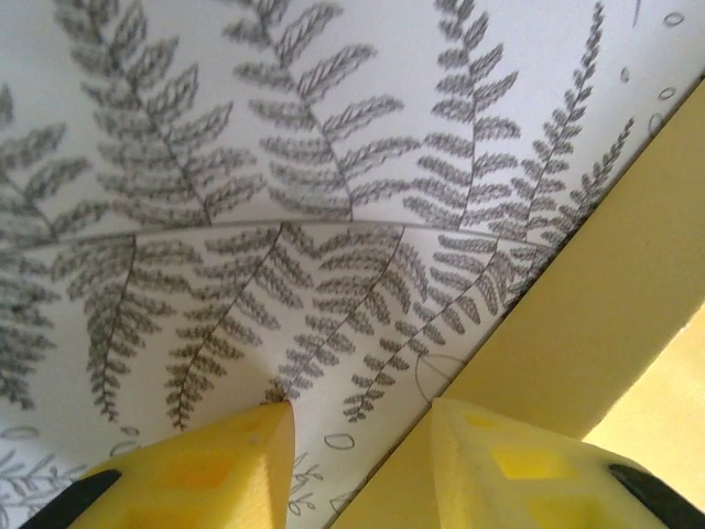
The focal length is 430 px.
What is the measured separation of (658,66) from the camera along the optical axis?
0.307 feet

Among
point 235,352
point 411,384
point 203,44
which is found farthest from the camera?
point 411,384

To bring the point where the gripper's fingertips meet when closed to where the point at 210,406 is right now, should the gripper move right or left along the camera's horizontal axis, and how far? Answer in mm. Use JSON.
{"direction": "left", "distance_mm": 31}

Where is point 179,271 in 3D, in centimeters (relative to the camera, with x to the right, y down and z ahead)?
(-2.9, 0.1, 7.1)

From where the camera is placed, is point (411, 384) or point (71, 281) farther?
point (411, 384)

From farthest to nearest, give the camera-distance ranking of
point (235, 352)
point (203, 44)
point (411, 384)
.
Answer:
point (411, 384)
point (235, 352)
point (203, 44)

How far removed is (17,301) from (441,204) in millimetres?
73

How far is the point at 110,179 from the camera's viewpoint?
2.42 inches

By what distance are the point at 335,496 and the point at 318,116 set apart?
0.311 feet

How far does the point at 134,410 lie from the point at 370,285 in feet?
0.164

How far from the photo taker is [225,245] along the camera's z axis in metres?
0.072

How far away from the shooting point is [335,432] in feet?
0.333

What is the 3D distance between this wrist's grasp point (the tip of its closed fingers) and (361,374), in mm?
10

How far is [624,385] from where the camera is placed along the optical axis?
0.258ft

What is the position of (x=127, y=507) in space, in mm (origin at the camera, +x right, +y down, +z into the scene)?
(-31, 33, 57)

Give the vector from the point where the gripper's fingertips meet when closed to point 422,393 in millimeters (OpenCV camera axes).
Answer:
(15, -2, 14)

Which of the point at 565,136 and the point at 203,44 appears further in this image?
the point at 565,136

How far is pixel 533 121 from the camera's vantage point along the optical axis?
8.7cm

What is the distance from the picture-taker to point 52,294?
0.212 feet

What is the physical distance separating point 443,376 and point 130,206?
8.0 cm

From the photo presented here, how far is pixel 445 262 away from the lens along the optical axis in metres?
0.093

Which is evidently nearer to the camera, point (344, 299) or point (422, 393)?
point (344, 299)

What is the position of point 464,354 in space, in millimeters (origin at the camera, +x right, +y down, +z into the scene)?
(27, 22, 108)

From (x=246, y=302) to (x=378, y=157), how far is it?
0.035 m

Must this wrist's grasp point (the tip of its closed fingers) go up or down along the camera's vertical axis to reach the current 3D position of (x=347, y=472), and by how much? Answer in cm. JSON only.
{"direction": "down", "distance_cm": 1.9}

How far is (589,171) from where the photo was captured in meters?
0.099

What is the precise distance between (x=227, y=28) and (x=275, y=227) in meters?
0.031
